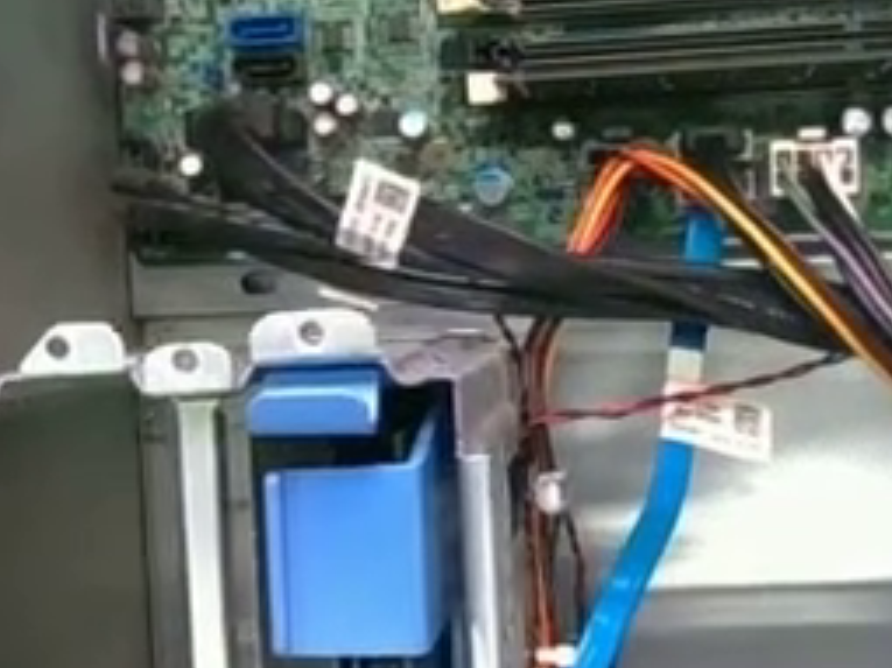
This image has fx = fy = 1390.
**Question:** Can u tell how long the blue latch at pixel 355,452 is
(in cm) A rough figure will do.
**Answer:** I'd put the blue latch at pixel 355,452 at 4 centimetres.

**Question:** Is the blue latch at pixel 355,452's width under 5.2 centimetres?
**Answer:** yep

